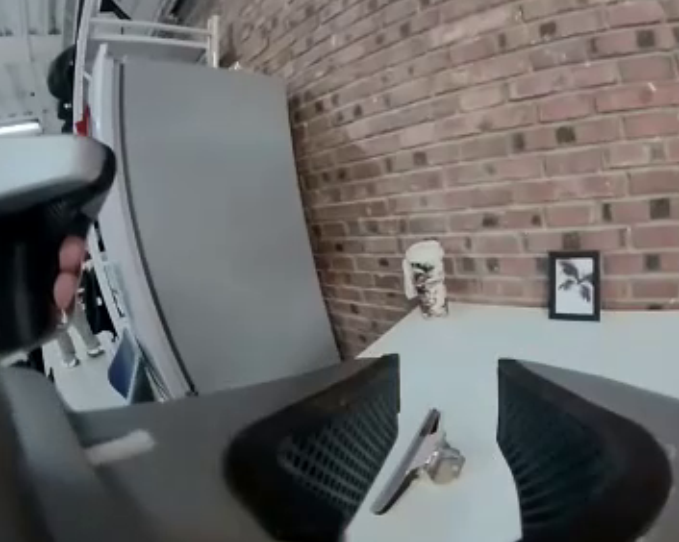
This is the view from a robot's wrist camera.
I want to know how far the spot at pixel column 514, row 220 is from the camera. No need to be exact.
55 cm

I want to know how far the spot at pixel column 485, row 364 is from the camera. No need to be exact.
47 cm

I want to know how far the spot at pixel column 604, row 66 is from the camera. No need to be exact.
30 cm

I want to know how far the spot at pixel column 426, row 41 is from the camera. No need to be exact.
54 cm

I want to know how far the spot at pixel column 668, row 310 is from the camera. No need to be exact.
35 cm

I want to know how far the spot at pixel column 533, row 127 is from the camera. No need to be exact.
45 cm

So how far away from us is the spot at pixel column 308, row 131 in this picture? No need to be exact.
93 cm

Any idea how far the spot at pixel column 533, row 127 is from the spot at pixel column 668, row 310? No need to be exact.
50 cm

